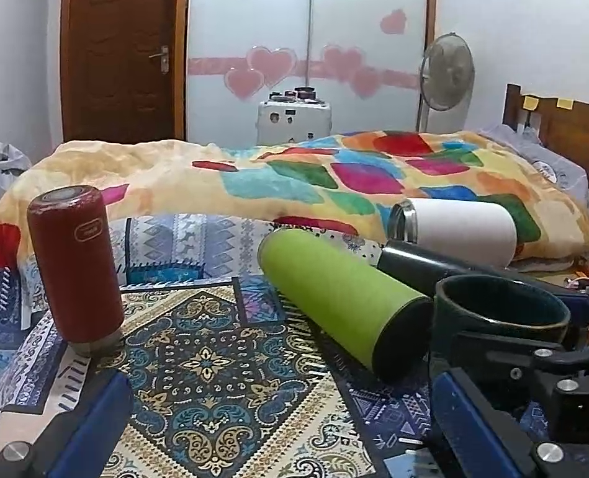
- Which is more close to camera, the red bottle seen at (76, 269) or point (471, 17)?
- the red bottle seen at (76, 269)
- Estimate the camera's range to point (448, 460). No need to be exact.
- roughly 181 mm
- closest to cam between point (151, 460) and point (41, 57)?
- point (151, 460)
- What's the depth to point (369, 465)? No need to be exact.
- roughly 183 mm
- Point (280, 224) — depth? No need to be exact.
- roughly 604 mm
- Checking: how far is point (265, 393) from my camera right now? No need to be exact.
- roughly 238 mm
